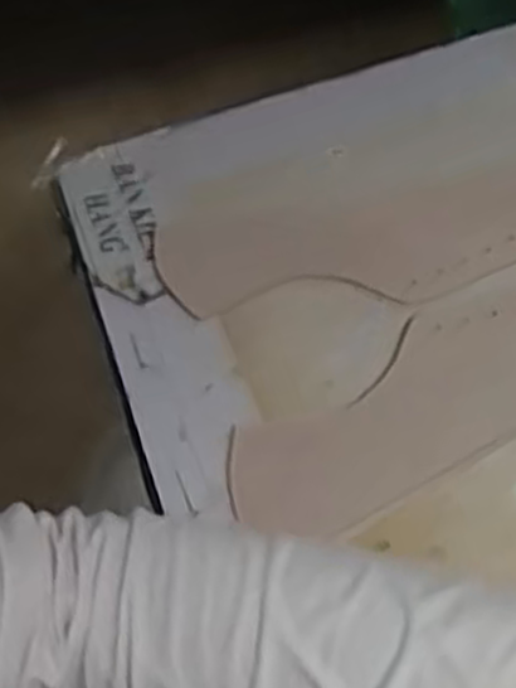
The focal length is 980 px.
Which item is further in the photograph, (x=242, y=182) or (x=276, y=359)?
(x=242, y=182)

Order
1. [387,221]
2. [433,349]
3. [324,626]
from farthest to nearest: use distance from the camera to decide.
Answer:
1. [387,221]
2. [433,349]
3. [324,626]

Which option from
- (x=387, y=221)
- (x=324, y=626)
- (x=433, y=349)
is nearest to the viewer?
(x=324, y=626)

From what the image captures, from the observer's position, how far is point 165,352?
504 millimetres

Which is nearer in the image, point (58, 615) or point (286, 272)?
point (58, 615)

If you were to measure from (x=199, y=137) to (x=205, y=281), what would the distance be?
113mm

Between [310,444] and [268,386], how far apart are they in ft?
0.132

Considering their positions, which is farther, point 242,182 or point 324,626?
point 242,182

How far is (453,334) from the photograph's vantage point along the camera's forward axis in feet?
1.583

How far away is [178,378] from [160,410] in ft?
0.069

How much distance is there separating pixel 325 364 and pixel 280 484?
0.070 metres

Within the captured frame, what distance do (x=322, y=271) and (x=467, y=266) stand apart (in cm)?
7.7

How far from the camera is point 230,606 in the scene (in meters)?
0.352

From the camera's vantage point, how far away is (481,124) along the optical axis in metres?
0.574

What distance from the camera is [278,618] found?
34.4 cm

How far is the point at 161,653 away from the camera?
0.353m

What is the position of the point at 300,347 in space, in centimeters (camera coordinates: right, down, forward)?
(2.1, 0.1, 49.3)

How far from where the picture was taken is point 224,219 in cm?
55.5

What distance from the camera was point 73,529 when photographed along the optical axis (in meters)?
0.387

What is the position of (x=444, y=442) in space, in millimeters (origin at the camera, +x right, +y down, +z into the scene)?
(86, 45, 447)

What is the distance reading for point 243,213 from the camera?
0.555m

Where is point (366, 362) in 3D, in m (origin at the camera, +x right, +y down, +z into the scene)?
(0.054, 0.009, 0.481)

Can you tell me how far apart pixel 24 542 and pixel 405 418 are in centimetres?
17.8
